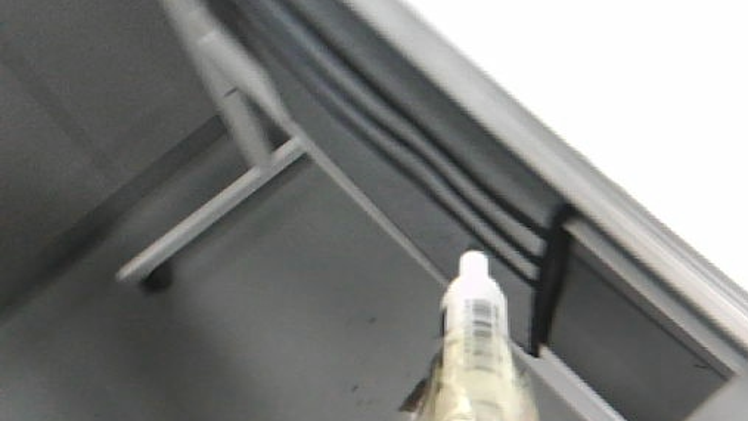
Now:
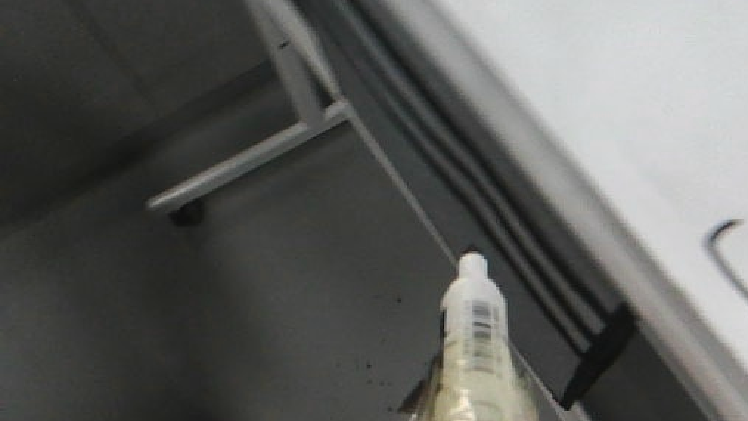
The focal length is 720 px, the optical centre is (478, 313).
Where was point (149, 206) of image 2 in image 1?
[119, 277]
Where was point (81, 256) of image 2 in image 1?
[63, 346]
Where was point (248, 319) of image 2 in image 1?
[234, 371]
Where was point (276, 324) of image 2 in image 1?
[262, 369]
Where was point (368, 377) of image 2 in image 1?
[358, 399]
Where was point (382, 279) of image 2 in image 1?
[354, 307]
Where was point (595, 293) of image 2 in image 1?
[528, 216]
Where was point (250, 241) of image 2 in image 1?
[221, 298]
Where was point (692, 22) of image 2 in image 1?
out of view
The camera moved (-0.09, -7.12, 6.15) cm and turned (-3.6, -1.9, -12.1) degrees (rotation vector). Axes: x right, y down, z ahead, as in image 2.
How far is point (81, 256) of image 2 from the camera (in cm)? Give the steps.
Match in image 1: (63, 346)
Lens distortion: small
With the camera's turn undone = (63, 346) rotated by (3.6, 1.9, 12.1) degrees = (100, 217)
Disparity in y = 217 − 256 = -39 px
Pixels from centre = 217 − 313 = -96 px
Depth = (focal length × move down − pixels from centre × move ahead) ÷ disparity = (720 × (-7.12) − (-96) × 6.15) ÷ (-39) = (-5126.4 − (-590.4)) ÷ (-39) = -4536 ÷ (-39) = 116.3 cm
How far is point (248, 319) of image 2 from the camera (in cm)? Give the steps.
Match in image 1: (234, 371)
Lens distortion: small
With the camera's turn undone = (234, 371) rotated by (3.6, 1.9, 12.1) degrees = (258, 276)
Disparity in y = 276 − 319 = -43 px
Pixels from centre = 276 − 313 = -37 px
Depth = (focal length × move down − pixels from centre × move ahead) ÷ disparity = (720 × (-7.12) − (-37) × 6.15) ÷ (-43) = (-5126.4 − (-227.55)) ÷ (-43) = -4898.85 ÷ (-43) = 113.9 cm
